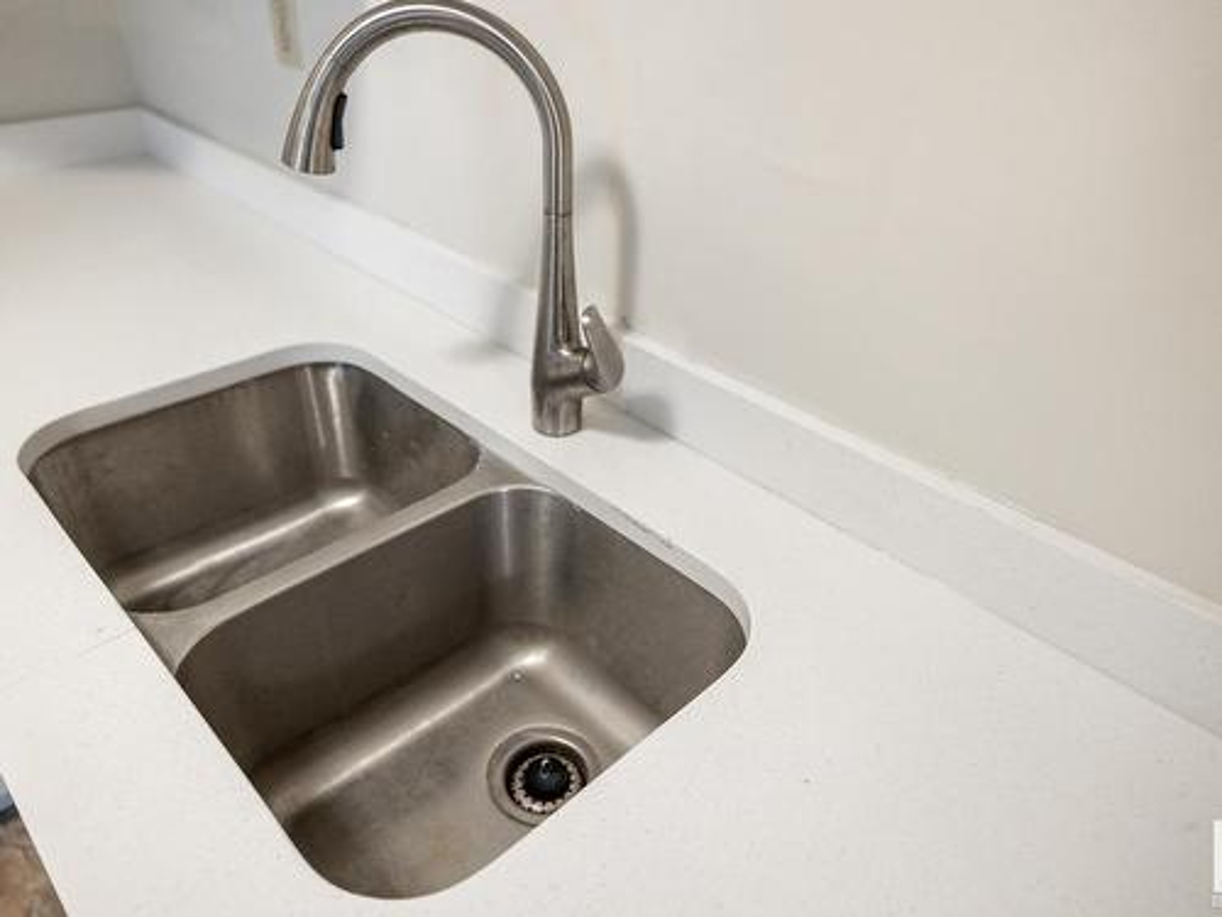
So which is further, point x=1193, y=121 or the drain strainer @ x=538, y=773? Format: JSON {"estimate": "drain strainer @ x=538, y=773"}
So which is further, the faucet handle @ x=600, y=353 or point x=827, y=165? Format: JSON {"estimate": "faucet handle @ x=600, y=353"}
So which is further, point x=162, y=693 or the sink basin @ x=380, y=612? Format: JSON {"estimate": "sink basin @ x=380, y=612"}
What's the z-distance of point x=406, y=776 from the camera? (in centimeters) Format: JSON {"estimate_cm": 106.2}
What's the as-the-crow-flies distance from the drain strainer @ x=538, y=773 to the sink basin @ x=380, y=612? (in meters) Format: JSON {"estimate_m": 0.218}
